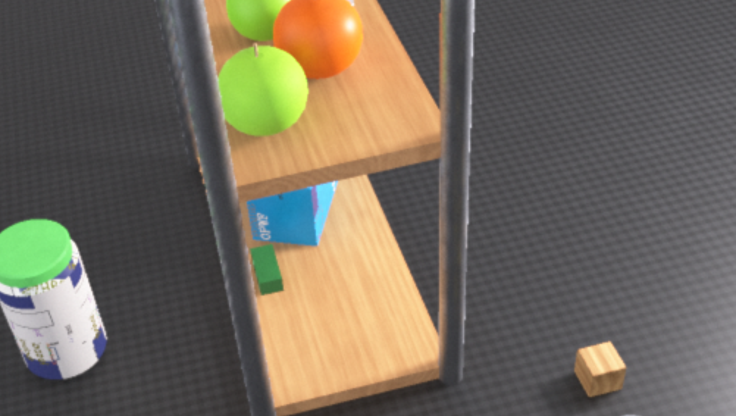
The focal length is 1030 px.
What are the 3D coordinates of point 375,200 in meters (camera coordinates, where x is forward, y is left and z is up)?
(1.076, -0.007, 0.008)

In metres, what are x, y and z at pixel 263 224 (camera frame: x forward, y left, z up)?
(1.021, 0.104, -0.016)

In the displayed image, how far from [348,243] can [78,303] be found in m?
0.28

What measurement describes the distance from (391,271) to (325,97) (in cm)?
26.6

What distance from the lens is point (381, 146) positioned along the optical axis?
0.74m

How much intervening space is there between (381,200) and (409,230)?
0.177ft

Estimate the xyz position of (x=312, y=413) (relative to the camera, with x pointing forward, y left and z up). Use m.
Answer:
(0.899, 0.049, -0.180)

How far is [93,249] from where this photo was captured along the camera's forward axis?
3.487ft

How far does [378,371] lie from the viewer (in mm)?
911

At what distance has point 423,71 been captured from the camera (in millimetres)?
1267

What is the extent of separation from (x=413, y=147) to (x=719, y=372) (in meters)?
0.37

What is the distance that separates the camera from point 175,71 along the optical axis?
106.2 cm

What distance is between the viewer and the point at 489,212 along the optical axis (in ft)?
3.54

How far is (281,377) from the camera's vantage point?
2.987ft

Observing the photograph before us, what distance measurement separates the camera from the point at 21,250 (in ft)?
2.84

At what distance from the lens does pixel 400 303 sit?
969 millimetres

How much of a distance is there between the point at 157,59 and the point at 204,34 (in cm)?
72.4
